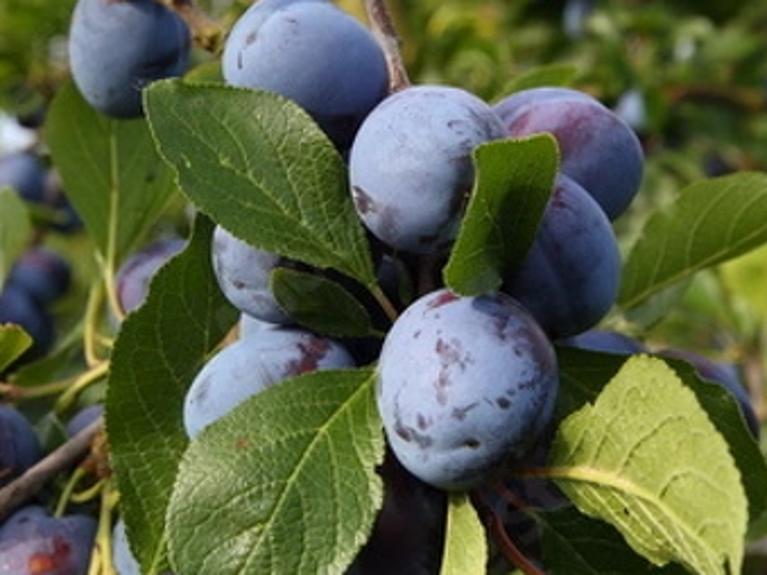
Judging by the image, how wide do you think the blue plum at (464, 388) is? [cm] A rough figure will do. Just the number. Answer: 4
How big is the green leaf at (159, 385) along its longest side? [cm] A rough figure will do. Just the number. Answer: 7
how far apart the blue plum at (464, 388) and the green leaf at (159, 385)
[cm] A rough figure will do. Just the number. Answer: 8
